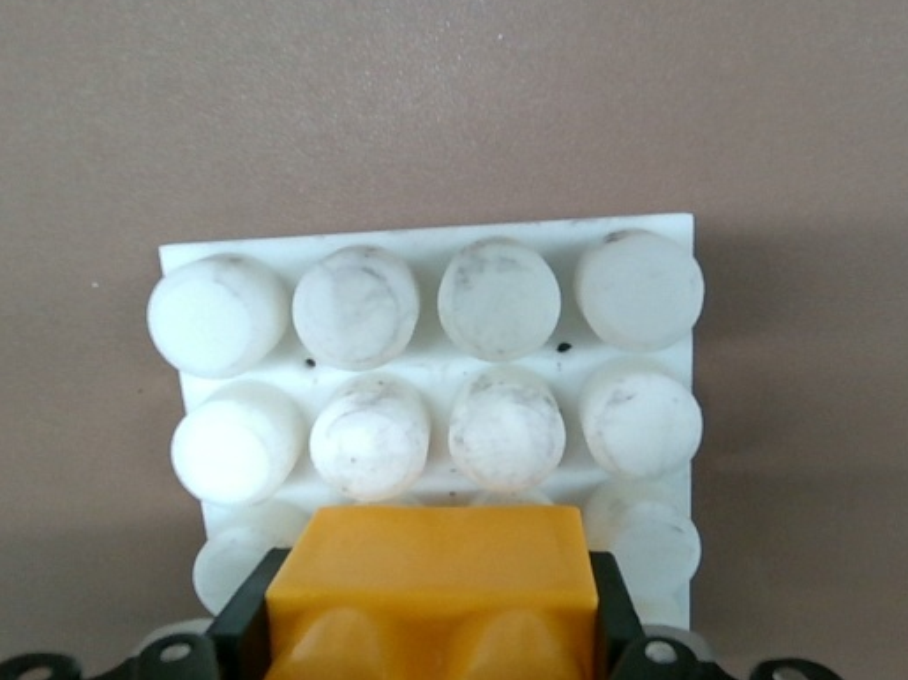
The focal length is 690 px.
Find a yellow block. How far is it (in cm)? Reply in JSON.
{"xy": [425, 622], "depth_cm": 12.1}
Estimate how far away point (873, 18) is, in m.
0.148
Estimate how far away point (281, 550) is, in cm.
15.5
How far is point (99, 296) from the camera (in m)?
0.163
